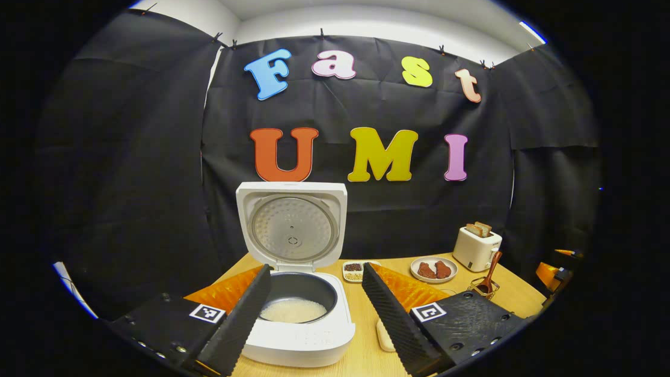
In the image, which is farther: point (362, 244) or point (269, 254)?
point (362, 244)

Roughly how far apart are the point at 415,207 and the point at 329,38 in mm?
1112

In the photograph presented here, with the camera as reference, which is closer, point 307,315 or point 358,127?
point 307,315

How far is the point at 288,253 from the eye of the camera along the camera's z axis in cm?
41.2

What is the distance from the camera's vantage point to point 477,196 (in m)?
0.874

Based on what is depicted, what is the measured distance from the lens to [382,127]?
81.9 centimetres

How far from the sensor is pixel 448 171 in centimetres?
85.5

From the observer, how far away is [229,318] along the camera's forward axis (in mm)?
59

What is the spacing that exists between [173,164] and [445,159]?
4.141 feet

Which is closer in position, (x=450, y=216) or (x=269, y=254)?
(x=269, y=254)

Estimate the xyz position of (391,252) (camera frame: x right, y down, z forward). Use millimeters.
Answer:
(300, 381, 925)

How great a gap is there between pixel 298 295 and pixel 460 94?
123.7 cm

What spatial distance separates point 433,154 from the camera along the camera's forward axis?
84.3 cm

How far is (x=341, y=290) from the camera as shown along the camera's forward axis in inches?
13.83

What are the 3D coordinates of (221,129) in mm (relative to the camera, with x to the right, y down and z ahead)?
(-540, -319, 761)

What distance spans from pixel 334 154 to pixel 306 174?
15.9cm

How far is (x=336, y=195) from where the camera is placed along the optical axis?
367mm

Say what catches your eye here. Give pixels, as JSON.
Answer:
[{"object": "cooker", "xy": [298, 325]}, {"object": "bench", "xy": [359, 370]}]
